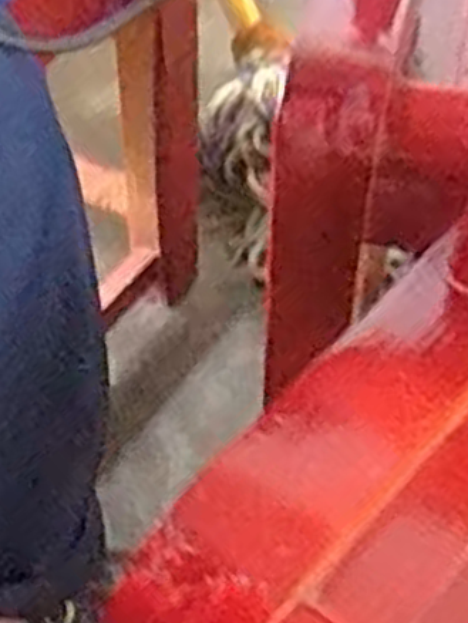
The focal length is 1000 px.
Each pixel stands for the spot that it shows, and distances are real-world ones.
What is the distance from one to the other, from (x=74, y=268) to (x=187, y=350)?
473mm

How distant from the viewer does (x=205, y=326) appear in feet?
2.914

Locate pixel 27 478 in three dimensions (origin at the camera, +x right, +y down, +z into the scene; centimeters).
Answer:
(-10.6, 8.6, 50.3)

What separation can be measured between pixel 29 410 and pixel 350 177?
0.625ft

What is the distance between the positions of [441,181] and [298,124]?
73 millimetres

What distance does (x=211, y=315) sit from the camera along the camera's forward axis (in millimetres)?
899

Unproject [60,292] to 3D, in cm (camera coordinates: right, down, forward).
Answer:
(-7.4, -0.8, 42.4)

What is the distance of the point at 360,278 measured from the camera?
1.703ft

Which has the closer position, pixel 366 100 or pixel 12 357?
pixel 12 357

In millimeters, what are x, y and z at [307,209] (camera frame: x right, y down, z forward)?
(36, -49, 512)

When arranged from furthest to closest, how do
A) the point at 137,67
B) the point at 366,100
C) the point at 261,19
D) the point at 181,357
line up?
the point at 261,19, the point at 181,357, the point at 137,67, the point at 366,100

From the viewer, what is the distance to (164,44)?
72.9cm

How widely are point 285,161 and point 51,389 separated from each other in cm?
16.0

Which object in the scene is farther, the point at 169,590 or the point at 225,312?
the point at 225,312

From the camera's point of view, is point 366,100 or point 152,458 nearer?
point 366,100

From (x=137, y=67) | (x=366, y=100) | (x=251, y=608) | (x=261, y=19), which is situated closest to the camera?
(x=251, y=608)

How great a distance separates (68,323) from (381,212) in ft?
0.542

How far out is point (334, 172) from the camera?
0.499 m

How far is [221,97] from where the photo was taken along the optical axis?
98.5cm

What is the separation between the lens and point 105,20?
2.324ft

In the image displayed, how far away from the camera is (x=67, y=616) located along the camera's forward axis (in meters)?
0.603

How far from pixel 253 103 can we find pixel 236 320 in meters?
0.216

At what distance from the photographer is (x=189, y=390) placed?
2.678ft
